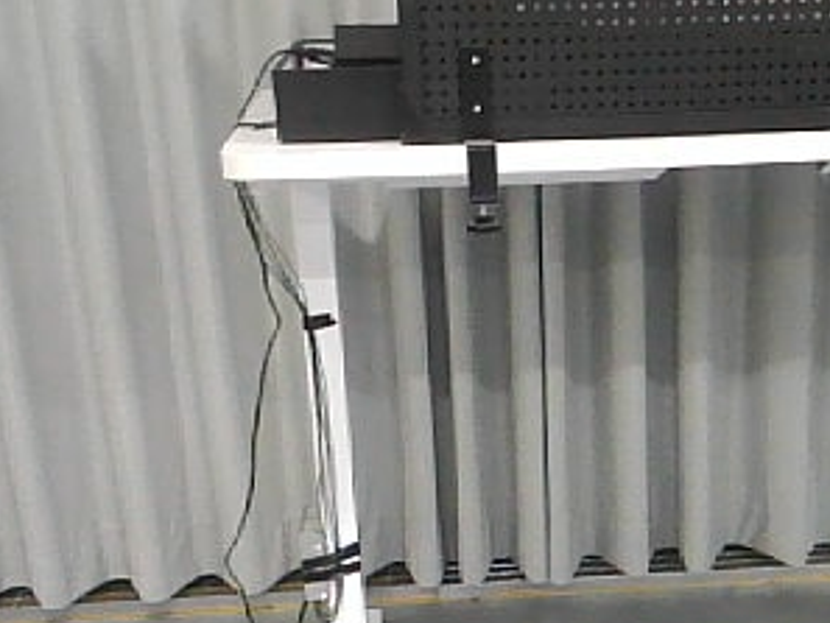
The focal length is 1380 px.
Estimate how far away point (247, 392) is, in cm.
219.4
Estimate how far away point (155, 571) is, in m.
2.26
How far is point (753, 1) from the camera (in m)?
1.37
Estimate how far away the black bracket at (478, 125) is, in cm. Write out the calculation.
True span ~ 17.7 cm
Edges: (474, 48), (485, 232)
Span in the image = sqrt((485 - 474)**2 + (232 - 48)**2) = 184 px
Depth = focal length * true span / span in the image = 1380 * 17.7 / 184 = 132.8 cm
